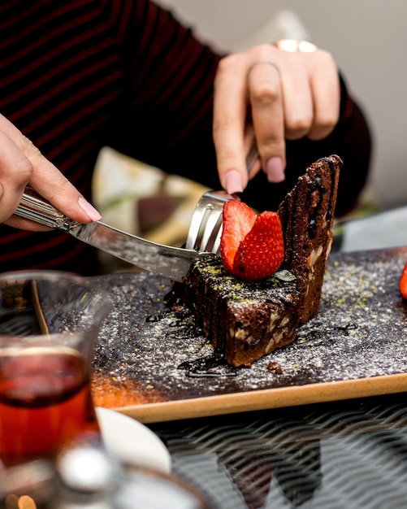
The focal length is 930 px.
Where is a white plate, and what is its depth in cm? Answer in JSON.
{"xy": [132, 441], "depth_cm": 34.4}
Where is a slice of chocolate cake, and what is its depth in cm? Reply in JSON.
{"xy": [270, 297], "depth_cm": 43.5}
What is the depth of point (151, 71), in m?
0.65
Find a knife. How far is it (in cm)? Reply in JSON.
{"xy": [111, 240], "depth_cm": 46.4}
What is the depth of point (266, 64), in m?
0.54
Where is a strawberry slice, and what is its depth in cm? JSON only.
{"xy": [251, 242], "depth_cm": 42.9}
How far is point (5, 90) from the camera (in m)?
0.57
